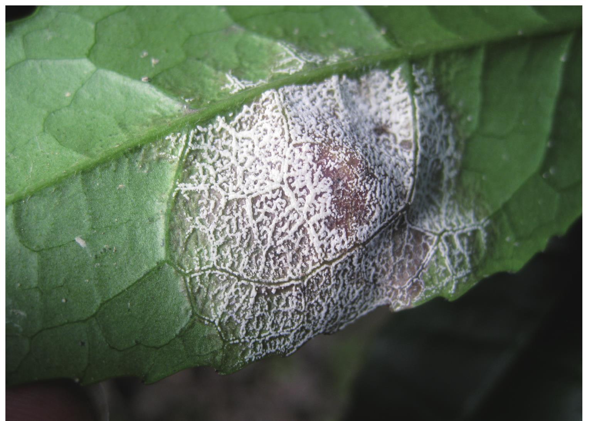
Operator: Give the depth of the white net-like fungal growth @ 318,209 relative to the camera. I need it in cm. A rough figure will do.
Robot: Estimated at 5 centimeters.
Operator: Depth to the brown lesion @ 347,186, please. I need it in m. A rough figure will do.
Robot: I'd say 0.05 meters.
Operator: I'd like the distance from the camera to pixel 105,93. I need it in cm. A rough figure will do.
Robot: Its depth is about 5 centimeters.
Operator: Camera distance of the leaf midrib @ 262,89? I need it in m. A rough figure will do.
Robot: Roughly 0.05 meters.
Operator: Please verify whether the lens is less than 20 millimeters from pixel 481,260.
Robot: nope
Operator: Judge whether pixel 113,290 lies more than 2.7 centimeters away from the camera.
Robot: yep
